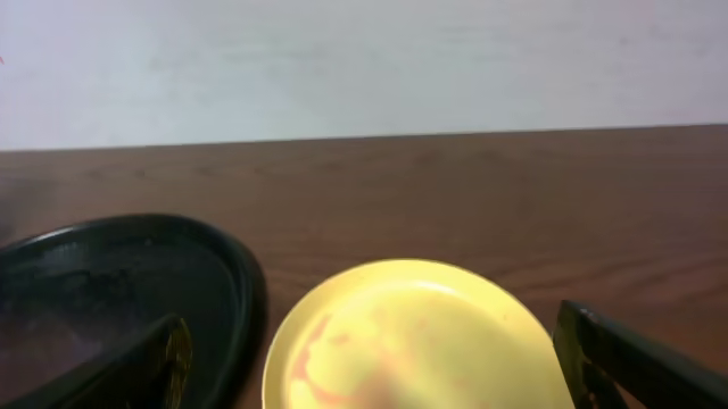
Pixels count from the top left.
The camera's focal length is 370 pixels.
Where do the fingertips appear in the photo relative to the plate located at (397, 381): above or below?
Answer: above
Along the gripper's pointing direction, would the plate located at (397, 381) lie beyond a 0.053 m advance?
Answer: yes
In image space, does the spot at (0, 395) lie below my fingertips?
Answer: yes
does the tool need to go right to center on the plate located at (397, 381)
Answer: yes
